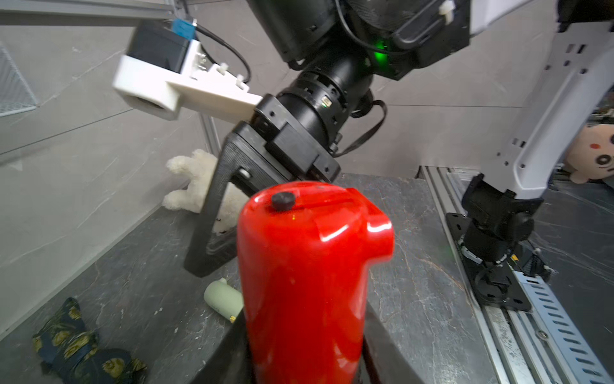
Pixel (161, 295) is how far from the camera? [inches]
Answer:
approximately 15.0 inches
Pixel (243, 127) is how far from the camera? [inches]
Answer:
approximately 5.2 inches
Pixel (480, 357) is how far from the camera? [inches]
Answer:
approximately 11.3 inches
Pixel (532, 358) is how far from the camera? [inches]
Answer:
approximately 11.2 inches
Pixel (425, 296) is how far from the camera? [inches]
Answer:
approximately 14.1 inches
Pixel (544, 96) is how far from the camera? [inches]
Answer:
approximately 10.3 inches
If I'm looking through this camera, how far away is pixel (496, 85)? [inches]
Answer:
approximately 21.8 inches
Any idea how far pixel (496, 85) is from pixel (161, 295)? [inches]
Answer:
approximately 34.4 inches
